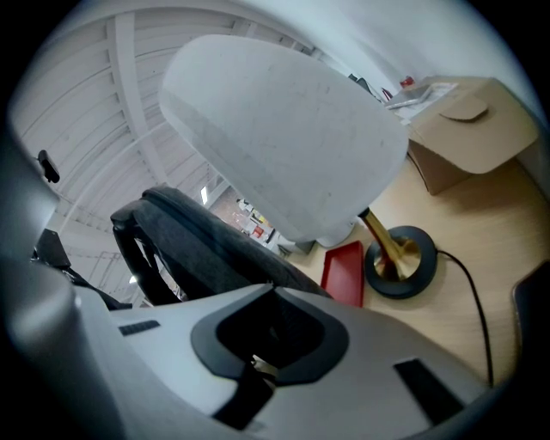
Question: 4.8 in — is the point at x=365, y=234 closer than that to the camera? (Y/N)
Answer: N

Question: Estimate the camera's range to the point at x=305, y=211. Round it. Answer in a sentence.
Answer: The point at x=305, y=211 appears at a camera distance of 3 in.

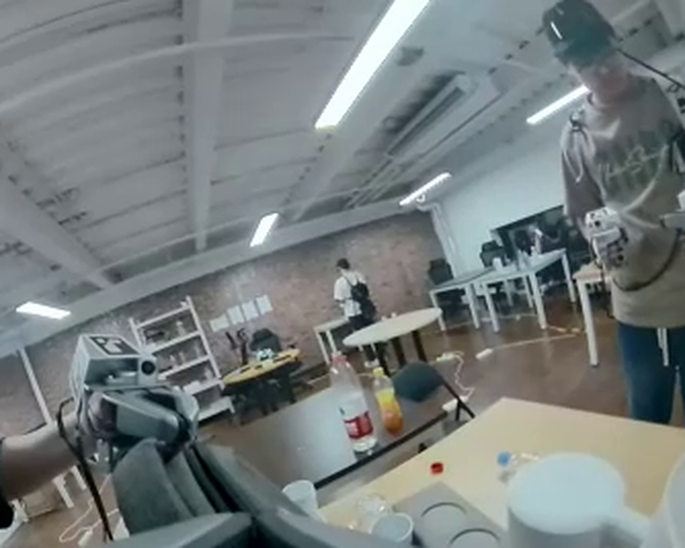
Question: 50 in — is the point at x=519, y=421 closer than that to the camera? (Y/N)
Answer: Y

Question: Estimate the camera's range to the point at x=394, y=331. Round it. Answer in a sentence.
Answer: The point at x=394, y=331 appears at a camera distance of 112 in.

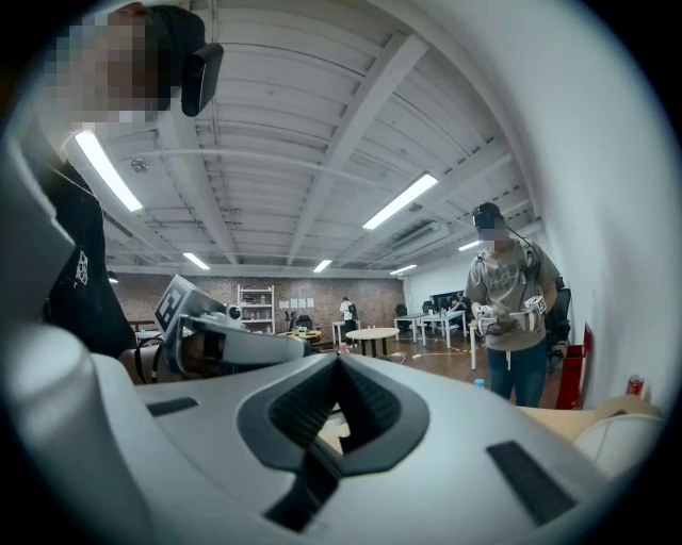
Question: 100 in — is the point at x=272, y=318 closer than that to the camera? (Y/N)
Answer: N

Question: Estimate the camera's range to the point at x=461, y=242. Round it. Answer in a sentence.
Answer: The point at x=461, y=242 appears at a camera distance of 165 in.

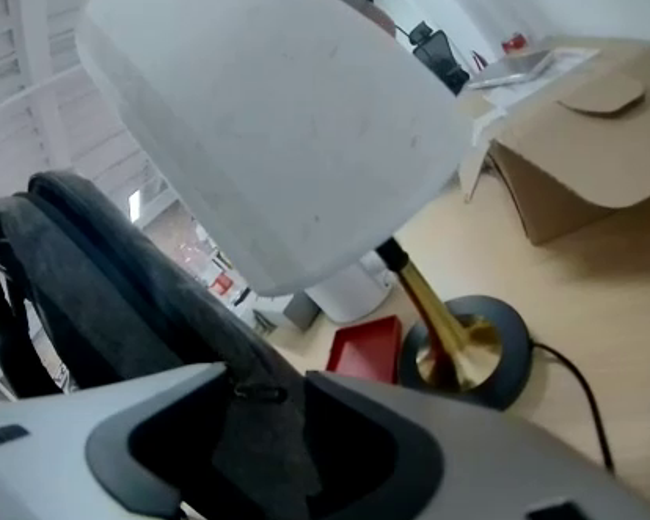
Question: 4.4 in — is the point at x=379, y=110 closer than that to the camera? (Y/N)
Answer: Y

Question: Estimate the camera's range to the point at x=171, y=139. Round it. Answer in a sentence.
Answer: The point at x=171, y=139 appears at a camera distance of 3 in.

